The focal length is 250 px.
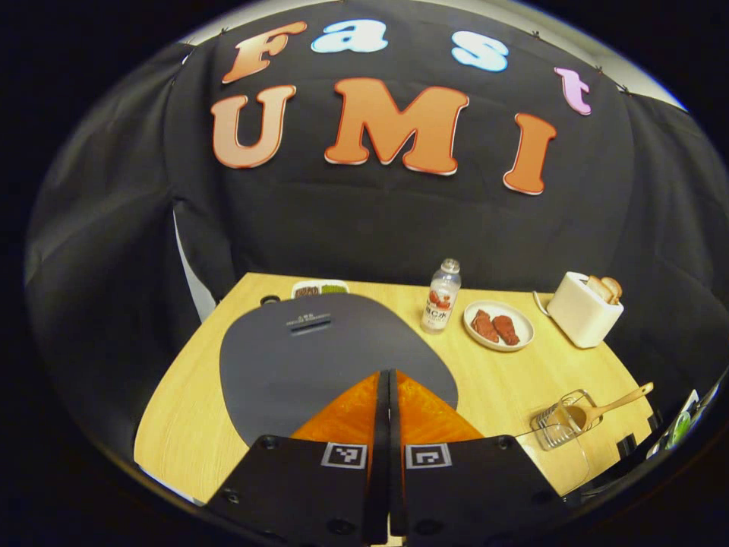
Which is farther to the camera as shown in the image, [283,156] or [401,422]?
[283,156]

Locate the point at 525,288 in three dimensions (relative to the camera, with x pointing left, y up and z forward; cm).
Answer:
(-55.6, -5.8, 70.5)

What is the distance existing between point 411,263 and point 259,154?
1.955ft

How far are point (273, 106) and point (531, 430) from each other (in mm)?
1047

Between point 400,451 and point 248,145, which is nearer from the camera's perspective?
point 400,451

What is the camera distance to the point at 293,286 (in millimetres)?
679

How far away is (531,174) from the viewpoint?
0.521m

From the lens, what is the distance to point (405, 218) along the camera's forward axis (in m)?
0.646

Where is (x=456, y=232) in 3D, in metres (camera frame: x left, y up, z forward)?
(-0.265, 0.135, 0.656)

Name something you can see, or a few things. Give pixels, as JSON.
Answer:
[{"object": "wooden counter", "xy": [202, 425]}, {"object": "rice cooker", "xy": [309, 349]}]

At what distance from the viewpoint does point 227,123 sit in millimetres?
534

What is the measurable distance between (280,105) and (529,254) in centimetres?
91.2

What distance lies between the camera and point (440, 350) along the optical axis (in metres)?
0.480

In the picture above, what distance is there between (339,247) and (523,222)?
563 millimetres

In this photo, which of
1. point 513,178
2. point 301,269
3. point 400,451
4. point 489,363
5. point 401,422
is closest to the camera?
point 400,451

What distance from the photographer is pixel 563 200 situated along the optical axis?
1.731ft

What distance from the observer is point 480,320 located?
53.8 centimetres

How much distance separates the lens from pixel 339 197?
0.632 meters
